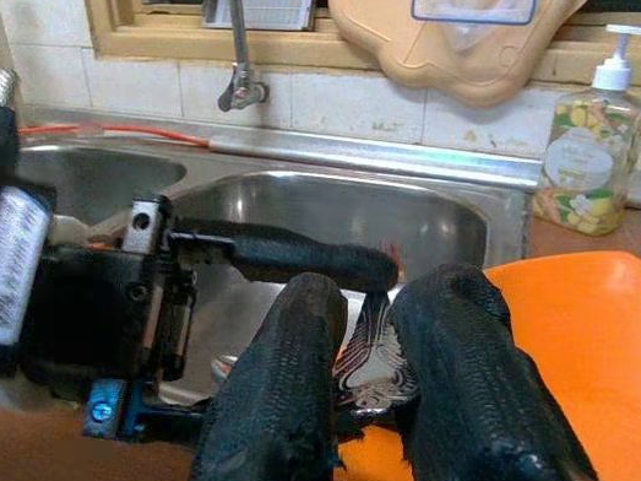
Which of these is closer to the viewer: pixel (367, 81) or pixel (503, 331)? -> pixel (503, 331)
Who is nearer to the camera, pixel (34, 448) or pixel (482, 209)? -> pixel (34, 448)
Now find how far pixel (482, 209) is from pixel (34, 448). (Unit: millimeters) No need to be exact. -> 428
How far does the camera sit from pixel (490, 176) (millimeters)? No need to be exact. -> 578
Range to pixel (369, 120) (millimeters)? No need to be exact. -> 657
